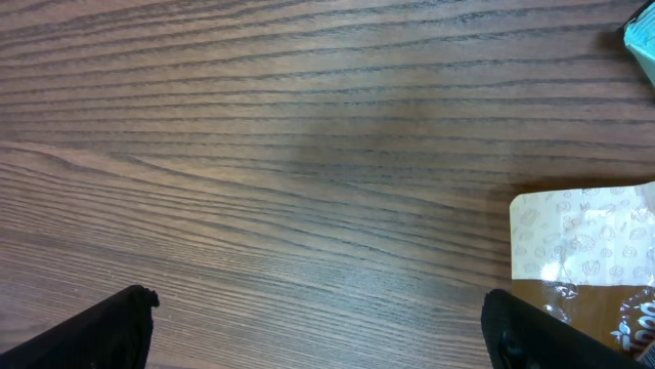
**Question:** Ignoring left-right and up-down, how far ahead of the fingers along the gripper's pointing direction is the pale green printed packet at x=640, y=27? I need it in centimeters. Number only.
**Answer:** 6.9

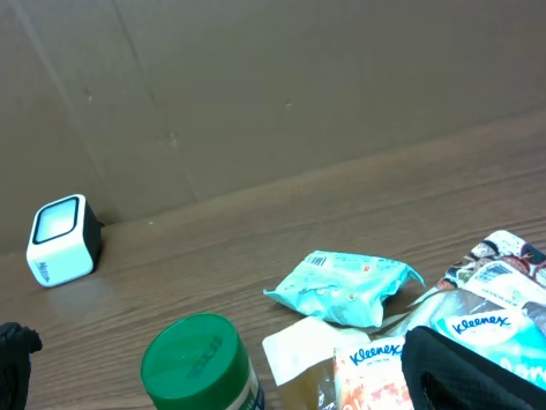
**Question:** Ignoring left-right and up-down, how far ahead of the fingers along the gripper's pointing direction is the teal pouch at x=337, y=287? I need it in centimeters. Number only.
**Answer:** 18.9

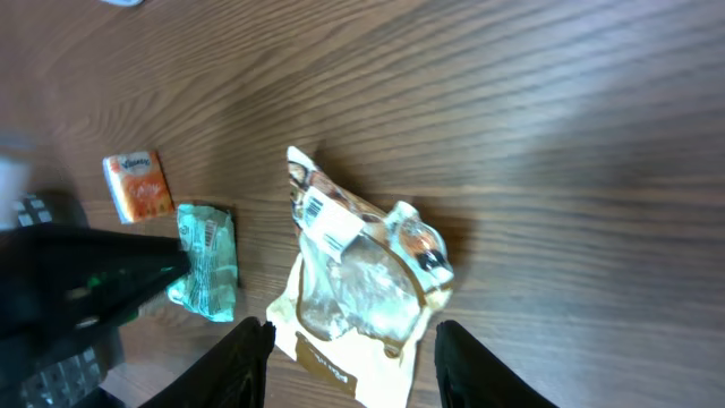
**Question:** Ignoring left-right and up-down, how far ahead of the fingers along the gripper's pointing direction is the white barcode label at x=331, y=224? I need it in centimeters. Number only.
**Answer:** 16.6

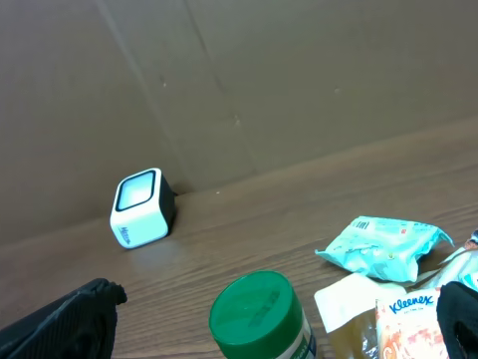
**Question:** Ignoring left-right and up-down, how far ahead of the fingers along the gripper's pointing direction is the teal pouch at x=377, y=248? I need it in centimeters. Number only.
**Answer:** 18.6

